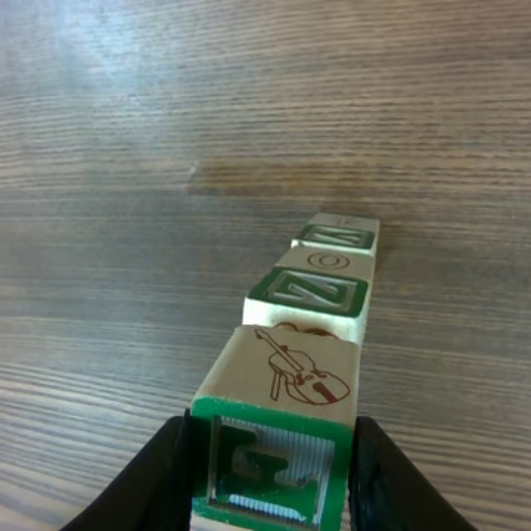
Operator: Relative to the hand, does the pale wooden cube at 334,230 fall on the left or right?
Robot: That's right.
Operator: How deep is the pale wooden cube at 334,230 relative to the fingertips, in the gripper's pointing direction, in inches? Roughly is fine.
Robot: 5in along the approach axis.
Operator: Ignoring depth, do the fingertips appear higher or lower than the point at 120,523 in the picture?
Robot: In the picture, the fingertips appear higher than the point at 120,523.
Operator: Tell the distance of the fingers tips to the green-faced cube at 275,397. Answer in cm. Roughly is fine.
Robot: That's about 1cm.
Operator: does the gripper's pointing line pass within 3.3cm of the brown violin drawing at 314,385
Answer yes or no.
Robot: Yes
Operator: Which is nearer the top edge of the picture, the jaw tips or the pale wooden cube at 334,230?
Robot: The pale wooden cube at 334,230 is nearer the top of the picture than the jaw tips.
